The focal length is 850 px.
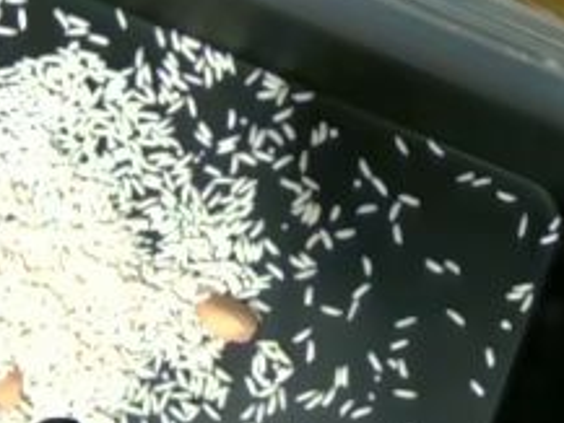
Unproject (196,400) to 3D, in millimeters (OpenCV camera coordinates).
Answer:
(-24, 56, 263)

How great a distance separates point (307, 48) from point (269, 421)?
112mm

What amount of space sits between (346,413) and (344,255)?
1.89 inches

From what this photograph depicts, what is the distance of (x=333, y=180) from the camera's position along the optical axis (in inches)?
10.43

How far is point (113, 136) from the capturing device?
0.872 ft

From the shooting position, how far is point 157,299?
0.865ft

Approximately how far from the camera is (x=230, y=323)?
0.263 m

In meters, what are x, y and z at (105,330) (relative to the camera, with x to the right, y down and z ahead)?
(-0.050, 0.034, 0.263)

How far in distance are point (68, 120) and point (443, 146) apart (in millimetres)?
113

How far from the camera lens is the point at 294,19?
0.237 metres

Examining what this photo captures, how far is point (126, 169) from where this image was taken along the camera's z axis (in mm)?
266

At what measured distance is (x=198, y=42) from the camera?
0.267m

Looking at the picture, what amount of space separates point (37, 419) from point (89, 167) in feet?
0.241

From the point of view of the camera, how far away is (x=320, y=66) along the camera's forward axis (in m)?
0.256

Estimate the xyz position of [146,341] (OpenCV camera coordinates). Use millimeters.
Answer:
(-38, 38, 263)

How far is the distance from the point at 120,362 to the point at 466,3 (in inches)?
6.02

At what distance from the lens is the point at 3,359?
0.864 ft

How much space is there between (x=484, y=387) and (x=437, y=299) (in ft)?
0.104
